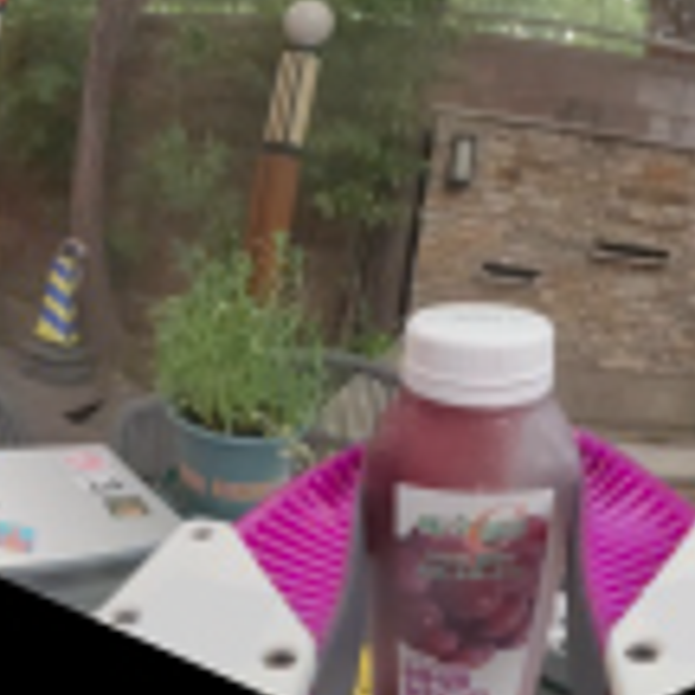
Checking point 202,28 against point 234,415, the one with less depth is point 234,415.
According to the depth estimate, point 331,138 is 2.76 m from the camera.
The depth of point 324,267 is 3.10 m.
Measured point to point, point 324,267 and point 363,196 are 0.47 m apart.
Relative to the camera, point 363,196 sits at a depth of 2.85 m.
